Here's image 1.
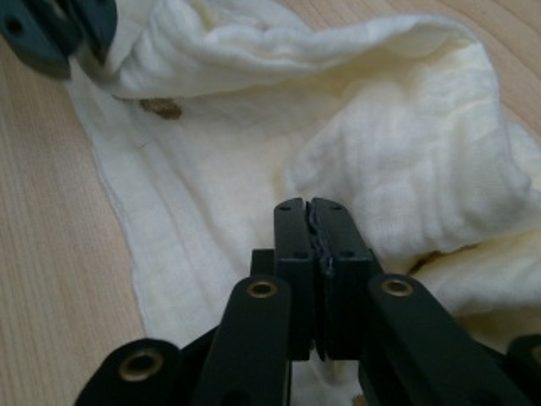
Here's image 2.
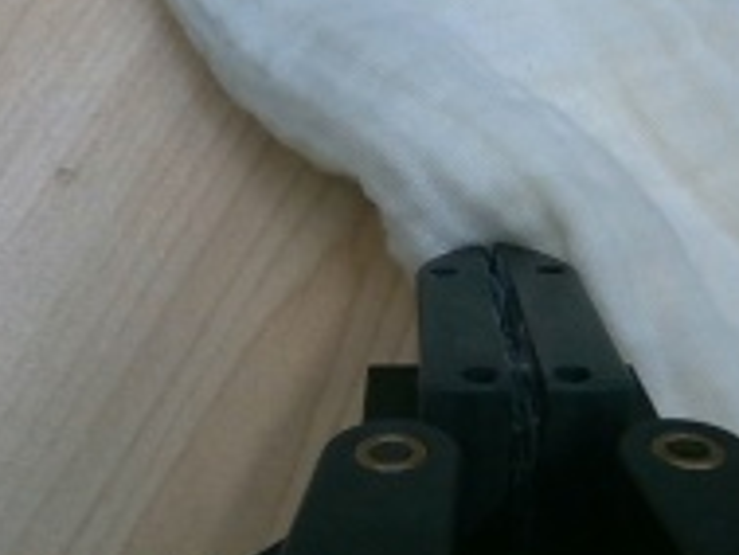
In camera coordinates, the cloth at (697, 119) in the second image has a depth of 12 cm.
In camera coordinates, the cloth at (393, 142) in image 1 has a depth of 8 cm.
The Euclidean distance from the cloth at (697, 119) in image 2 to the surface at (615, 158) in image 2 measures 2 cm.
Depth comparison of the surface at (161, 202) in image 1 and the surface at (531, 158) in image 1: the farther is the surface at (161, 202) in image 1.
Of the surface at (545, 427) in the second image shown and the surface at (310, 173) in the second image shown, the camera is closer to the surface at (545, 427) in the second image shown.
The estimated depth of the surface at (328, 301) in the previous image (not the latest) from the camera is 7 cm.
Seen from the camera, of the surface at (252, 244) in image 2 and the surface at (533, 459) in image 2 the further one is the surface at (252, 244) in image 2.
